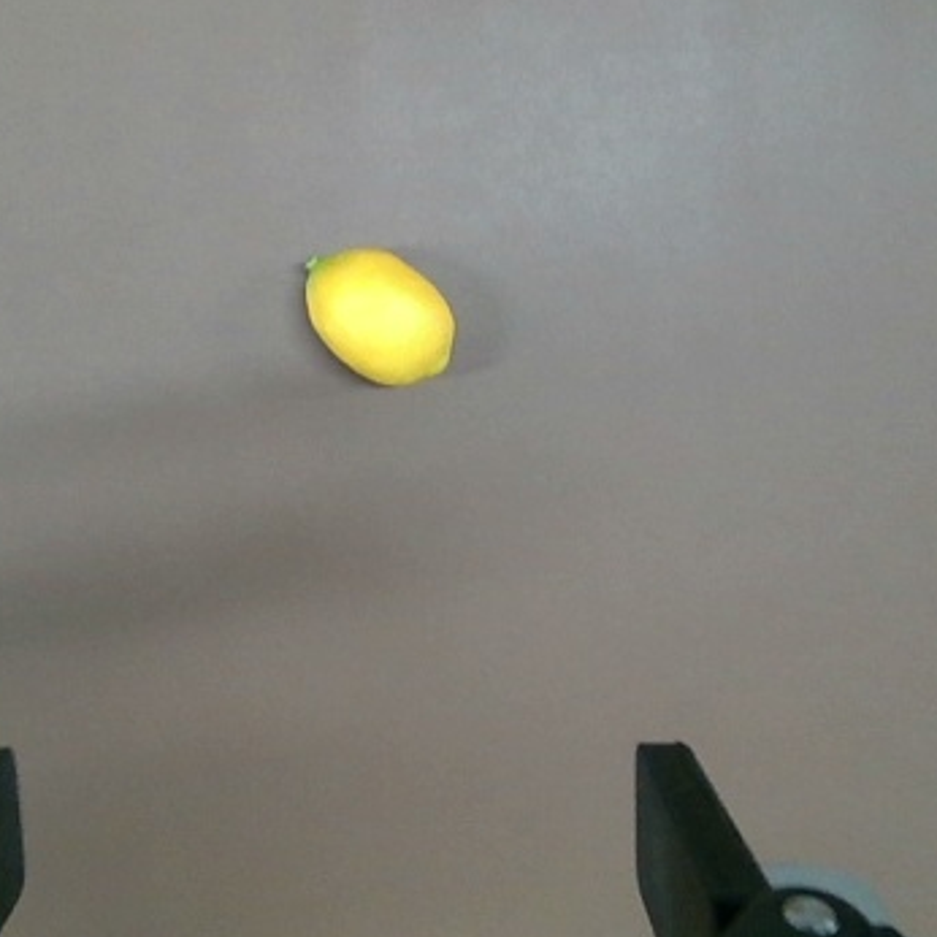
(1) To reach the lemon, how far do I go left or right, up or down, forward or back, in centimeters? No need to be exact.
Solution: 0 cm right, 5 cm up and 40 cm forward.
